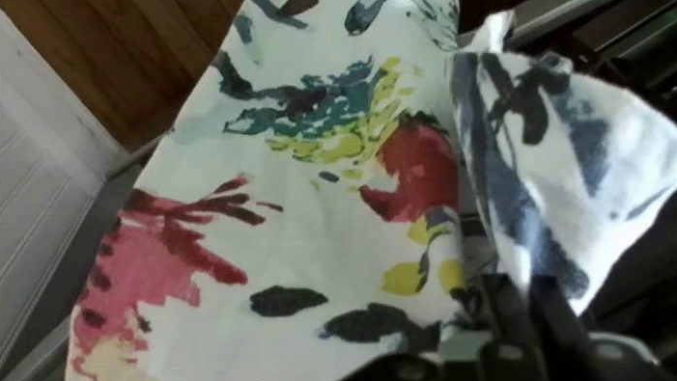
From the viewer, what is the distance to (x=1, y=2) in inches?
45.72

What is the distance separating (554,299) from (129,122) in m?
1.182

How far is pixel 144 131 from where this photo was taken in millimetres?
1199

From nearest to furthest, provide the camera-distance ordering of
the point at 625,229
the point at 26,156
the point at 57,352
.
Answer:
the point at 625,229 < the point at 57,352 < the point at 26,156

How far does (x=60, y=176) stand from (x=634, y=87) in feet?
2.903

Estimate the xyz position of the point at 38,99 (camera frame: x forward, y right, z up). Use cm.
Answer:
(112.0, -45.0, 13.5)

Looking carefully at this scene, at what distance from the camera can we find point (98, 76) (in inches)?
47.81

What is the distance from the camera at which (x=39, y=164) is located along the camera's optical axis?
1.028 m

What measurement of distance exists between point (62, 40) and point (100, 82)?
83mm

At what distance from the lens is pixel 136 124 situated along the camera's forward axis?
1.253 metres

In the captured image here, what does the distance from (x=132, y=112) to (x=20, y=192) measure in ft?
1.068

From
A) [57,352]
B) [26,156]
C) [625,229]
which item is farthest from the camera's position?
[26,156]

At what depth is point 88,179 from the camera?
111.4 cm

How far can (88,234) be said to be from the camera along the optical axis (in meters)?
0.994

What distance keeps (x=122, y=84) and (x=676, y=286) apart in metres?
1.052

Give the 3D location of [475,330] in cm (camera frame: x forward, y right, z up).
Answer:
(15.1, 3.0, -3.0)

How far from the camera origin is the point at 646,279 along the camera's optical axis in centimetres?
31.8

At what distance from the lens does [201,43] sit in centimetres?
119.4

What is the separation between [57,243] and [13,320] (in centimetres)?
16.7

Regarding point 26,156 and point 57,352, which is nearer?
point 57,352

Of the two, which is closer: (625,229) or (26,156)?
(625,229)

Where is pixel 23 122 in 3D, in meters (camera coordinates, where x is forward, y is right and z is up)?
(1.055, -0.445, 0.095)
